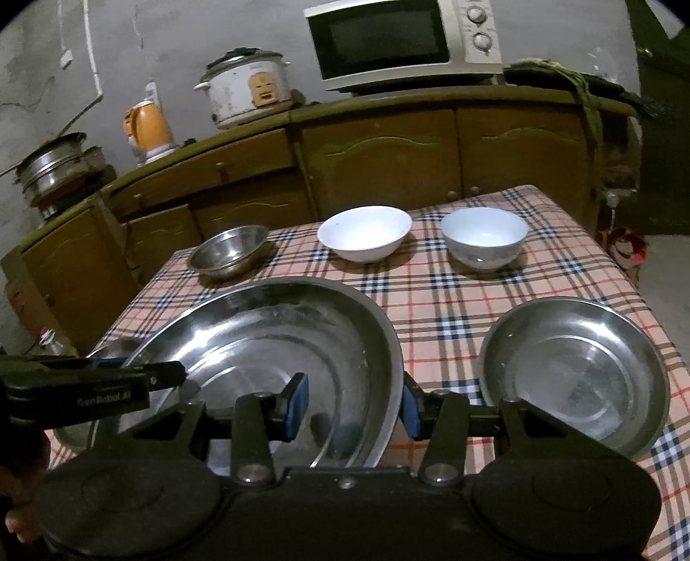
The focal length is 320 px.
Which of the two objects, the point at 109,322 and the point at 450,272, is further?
the point at 109,322

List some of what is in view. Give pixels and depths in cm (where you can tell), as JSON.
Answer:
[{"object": "wooden cabinet", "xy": [380, 151], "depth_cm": 71.2}, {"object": "small steel bowl", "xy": [228, 250], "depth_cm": 63.2}, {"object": "orange kettle", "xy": [148, 127], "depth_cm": 85.1}, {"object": "large steel plate", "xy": [268, 337], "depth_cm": 21.4}, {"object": "microwave", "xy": [405, 41], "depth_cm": 58.6}, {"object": "floor", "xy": [664, 276]}]

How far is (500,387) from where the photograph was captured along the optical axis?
0.900ft

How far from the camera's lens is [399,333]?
1.258 feet

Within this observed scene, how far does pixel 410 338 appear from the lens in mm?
372

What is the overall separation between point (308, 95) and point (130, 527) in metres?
1.337

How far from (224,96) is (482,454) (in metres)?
1.065

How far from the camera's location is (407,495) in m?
0.051

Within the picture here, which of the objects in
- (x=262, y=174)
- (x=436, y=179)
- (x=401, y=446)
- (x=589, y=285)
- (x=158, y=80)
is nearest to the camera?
(x=401, y=446)

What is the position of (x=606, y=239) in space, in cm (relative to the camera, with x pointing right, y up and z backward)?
(91.6, 22.2, -83.7)

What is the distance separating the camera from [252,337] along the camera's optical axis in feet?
0.712

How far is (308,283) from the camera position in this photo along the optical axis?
212 millimetres

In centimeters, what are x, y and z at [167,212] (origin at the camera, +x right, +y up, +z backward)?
(-57.9, 29.3, -90.0)

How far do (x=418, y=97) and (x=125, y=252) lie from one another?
1.129 m

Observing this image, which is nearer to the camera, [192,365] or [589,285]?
[192,365]

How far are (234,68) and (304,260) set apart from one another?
0.699 meters

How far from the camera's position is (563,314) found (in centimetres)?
31.3

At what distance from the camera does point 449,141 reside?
664mm
